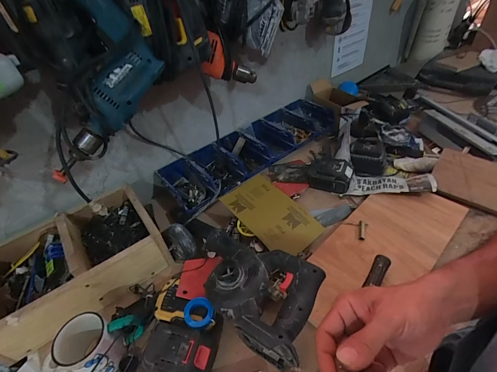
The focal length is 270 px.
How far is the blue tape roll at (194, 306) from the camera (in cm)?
48.7
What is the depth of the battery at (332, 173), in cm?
75.1
